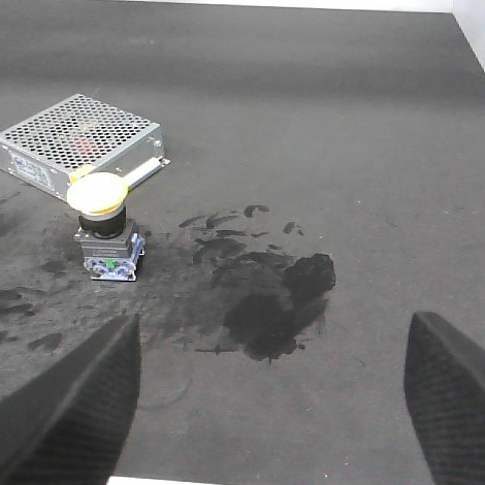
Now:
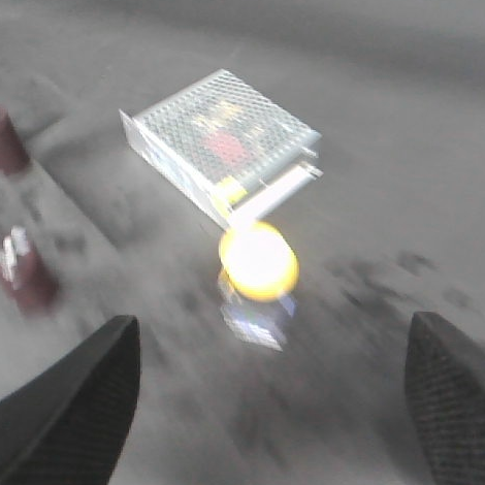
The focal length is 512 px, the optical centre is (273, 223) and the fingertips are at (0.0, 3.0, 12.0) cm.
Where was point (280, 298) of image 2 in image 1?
[129, 235]
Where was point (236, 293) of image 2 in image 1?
[86, 229]
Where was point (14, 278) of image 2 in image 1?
out of view
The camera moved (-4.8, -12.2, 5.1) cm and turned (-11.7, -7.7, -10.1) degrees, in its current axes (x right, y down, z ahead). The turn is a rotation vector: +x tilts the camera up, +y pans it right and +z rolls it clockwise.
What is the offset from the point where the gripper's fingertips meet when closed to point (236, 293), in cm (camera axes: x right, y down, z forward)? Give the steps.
Match in image 1: (86, 229)
Lens distortion: small
Corrected for the turn = (86, 229) rotated by (11.7, 7.7, 10.1) degrees = (168, 99)
Parallax in y = 99 - 293 = -194 px
Pixels from centre = 99 - 223 = -124 px
Depth = (focal length * move down - pixels from centre * move ahead) / parallax = (512 * (-12.2) - (-124) * 5.1) / (-194) = (-6246.4 - (-632.4)) / (-194) = -5614 / (-194) = 28.9 cm
Right of the camera = (x - centre x) * depth / focal length = (236 - 273) * 28.9 / 512 = -2.1 cm
Down from the camera = (y - centre y) * depth / focal length = (293 - 223) * 28.9 / 512 = 4.0 cm
Offset = (right, down, depth) - fingertips = (-2.1, 4.0, 28.9) - (0.0, 3.0, 12.0) = (-2.1, 1.0, 16.9) cm
Would the fingertips close on that exact spot? no
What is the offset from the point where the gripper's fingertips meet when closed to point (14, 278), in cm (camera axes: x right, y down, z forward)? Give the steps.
Match in image 1: out of view, so can't triangulate
Depth by eye ≈ 30.4 cm
Right of the camera ≈ -15.2 cm
Down from the camera ≈ 3.2 cm
Offset = (right, down, depth) - fingertips = (-15.2, 3.2, 30.4) - (0.0, 3.0, 12.0) = (-15.2, 0.2, 18.4) cm
Would the fingertips close on that exact spot? no
